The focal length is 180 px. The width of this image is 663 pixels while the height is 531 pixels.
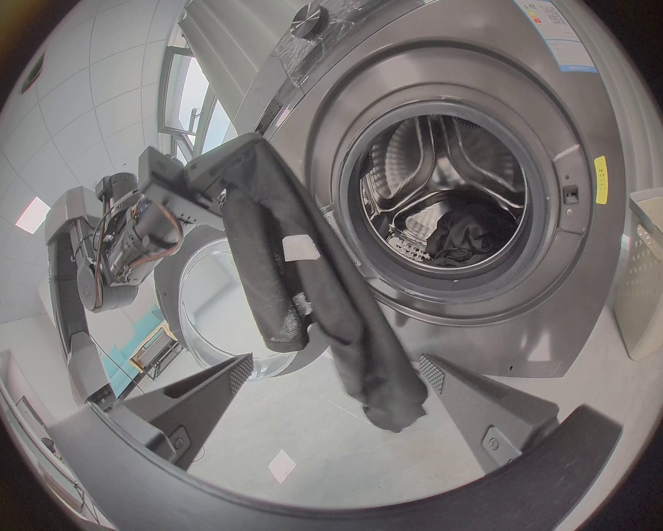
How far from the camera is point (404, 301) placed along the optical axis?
1.232 ft

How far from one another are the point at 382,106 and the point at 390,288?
0.332 m

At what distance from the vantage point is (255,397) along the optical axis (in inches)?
27.23

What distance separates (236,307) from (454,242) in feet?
1.648

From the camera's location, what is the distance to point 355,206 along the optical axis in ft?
1.098

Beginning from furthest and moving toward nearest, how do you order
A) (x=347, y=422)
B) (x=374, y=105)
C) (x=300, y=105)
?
1. (x=347, y=422)
2. (x=300, y=105)
3. (x=374, y=105)

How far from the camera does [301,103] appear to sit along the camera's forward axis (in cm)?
21.9

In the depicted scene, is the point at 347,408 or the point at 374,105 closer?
the point at 374,105

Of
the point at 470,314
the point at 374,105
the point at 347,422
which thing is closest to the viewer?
the point at 374,105

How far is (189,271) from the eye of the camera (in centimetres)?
30.9

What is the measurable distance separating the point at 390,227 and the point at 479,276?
1.260 ft

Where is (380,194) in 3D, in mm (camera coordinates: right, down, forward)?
(166, -238, 582)

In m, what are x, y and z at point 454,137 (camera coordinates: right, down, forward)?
(0.300, -0.309, 0.328)

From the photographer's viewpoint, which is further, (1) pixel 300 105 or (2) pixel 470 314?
(2) pixel 470 314

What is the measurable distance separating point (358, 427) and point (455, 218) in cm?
62.5

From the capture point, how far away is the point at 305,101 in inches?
8.46

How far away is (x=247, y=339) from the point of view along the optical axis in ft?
1.229

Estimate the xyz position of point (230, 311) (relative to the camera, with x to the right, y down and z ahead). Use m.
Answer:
(-0.216, 0.100, 0.346)

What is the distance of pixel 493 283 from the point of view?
0.225 metres

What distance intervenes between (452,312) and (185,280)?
1.803ft

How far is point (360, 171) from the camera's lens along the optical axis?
29.5 cm

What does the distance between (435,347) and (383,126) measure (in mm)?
482
